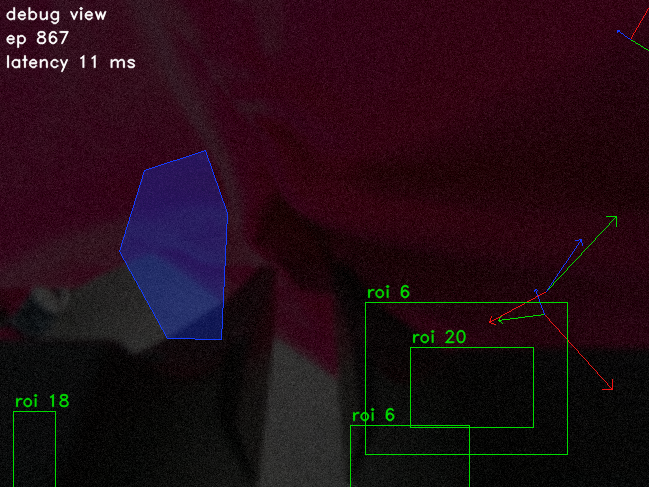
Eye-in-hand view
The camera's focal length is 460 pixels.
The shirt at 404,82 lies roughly 0.07 m from the fingertips.
